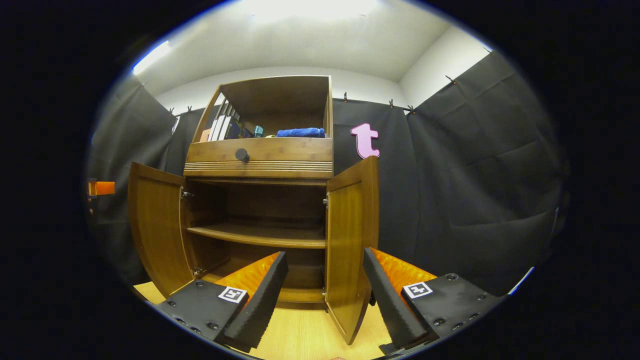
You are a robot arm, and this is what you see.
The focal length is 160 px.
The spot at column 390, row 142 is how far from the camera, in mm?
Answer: 1026 millimetres
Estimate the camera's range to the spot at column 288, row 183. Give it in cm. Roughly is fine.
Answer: 50 centimetres
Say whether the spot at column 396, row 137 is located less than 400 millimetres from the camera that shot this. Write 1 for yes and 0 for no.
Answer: 0
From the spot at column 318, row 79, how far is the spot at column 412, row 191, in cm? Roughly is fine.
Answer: 95 centimetres
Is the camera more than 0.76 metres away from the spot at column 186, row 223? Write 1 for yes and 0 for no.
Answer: 0
